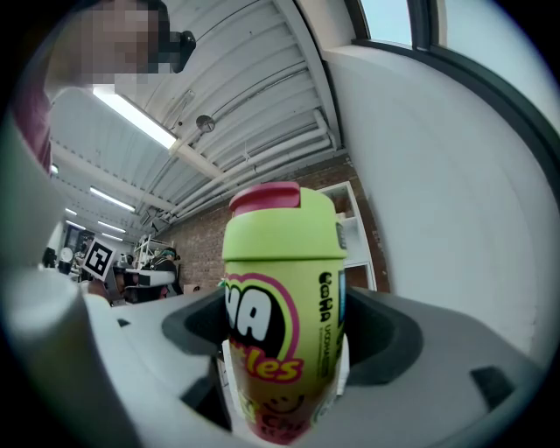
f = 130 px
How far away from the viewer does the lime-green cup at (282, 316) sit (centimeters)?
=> 6.2
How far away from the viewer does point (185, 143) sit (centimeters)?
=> 148.5
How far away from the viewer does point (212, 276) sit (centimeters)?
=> 184.7
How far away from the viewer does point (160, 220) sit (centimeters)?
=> 294.7
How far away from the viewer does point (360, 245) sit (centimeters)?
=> 104.1
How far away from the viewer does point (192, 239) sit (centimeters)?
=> 245.5
